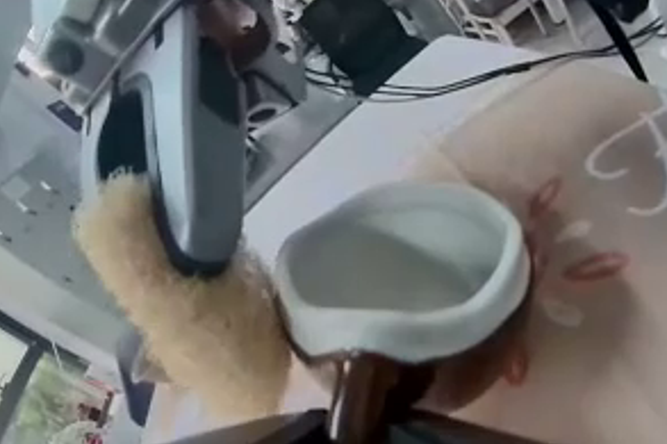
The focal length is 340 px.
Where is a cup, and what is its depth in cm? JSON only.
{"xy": [399, 294], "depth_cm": 13.5}
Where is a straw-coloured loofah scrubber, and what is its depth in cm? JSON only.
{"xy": [212, 335], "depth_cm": 10.1}
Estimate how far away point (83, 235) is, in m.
0.09
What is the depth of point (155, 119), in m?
0.11
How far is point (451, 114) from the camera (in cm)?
30.0
